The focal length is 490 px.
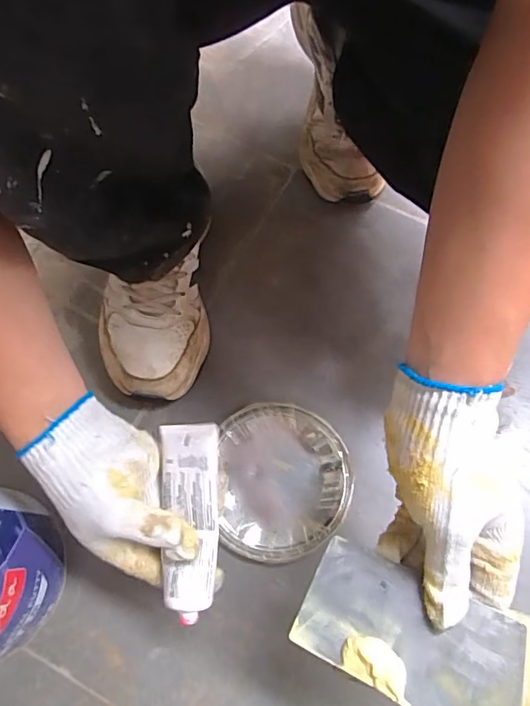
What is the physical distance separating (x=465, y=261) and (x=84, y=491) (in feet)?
0.94

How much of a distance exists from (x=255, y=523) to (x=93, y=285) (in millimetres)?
316

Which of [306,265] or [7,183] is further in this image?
[306,265]

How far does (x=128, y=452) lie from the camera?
37.2 centimetres

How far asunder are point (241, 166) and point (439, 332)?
42.3 centimetres

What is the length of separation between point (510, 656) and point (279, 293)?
39.8 centimetres

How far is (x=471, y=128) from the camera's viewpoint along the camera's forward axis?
282mm

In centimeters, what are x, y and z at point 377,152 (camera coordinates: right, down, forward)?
(11.0, -19.5, 49.2)

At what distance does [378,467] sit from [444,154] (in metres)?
0.30

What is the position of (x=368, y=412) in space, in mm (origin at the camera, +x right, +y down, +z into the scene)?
(109, 63, 517)

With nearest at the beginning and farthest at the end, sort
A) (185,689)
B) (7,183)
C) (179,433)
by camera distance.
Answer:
(7,183)
(179,433)
(185,689)

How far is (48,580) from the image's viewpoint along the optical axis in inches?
16.45

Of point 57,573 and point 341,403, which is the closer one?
point 57,573

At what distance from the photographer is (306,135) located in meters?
0.61

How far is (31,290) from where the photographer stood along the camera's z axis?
34.9 centimetres

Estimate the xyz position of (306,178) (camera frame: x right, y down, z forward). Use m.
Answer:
(0.053, -0.218, 0.632)

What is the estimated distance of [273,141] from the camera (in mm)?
658

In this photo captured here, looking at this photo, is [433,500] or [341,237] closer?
[433,500]

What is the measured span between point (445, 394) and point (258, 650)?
0.31m

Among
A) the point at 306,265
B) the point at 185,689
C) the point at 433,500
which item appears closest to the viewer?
the point at 433,500

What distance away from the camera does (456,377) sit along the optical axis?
0.29 metres

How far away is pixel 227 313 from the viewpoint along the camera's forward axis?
0.55 m

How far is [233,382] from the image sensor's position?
52.5cm
